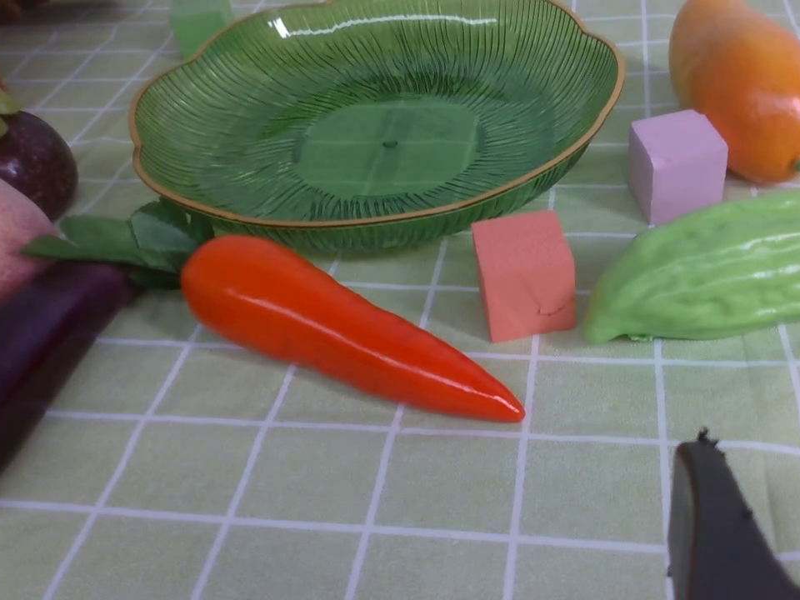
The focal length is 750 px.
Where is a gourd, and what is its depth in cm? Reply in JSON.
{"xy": [753, 263], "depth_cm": 26.9}
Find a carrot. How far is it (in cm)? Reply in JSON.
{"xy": [341, 325], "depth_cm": 28.2}
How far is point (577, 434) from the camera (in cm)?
26.9
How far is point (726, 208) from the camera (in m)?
0.28
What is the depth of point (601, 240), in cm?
34.8
